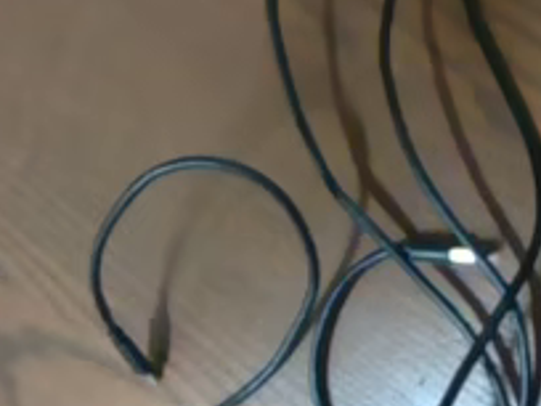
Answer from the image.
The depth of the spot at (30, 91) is 47.9 centimetres.
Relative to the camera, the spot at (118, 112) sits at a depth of 44.7 centimetres.
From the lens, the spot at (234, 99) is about 41.1 centimetres away.
